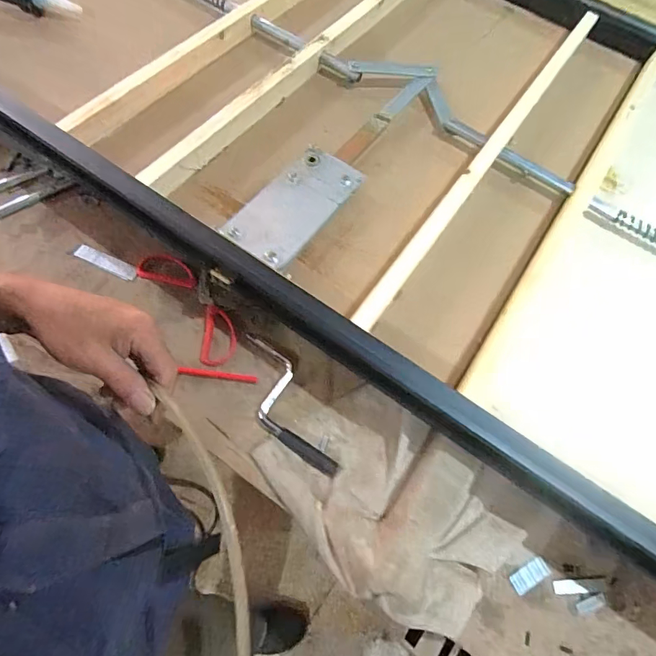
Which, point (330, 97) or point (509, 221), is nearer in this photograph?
point (509, 221)

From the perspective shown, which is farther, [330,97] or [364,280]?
[330,97]

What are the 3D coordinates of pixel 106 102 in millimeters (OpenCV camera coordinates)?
(-346, -353, 664)

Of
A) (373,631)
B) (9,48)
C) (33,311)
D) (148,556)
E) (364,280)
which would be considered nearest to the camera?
(33,311)

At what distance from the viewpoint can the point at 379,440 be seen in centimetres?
56.6

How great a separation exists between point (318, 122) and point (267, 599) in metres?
1.259

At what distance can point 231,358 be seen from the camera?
2.068 ft

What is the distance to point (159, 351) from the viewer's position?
36.3 centimetres

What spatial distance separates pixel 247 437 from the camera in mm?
569

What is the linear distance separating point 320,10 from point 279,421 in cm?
88.9

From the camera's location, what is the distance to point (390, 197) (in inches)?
26.89

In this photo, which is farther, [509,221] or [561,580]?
[509,221]

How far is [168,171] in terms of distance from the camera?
2.017ft

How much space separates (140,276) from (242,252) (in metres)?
0.216

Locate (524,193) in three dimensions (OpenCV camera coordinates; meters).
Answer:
(0.327, -0.223, 0.706)

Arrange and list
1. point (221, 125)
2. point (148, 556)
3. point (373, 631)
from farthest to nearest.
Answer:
point (373, 631) → point (221, 125) → point (148, 556)

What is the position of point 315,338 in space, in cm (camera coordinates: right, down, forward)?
(-1.6, 1.4, 54.5)

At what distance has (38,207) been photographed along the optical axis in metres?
0.717

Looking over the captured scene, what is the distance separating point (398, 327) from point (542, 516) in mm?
310

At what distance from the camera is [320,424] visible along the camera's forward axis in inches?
23.30

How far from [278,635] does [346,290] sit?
1102mm

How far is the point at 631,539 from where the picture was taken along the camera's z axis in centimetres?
43.8

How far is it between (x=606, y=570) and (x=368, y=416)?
359 millimetres
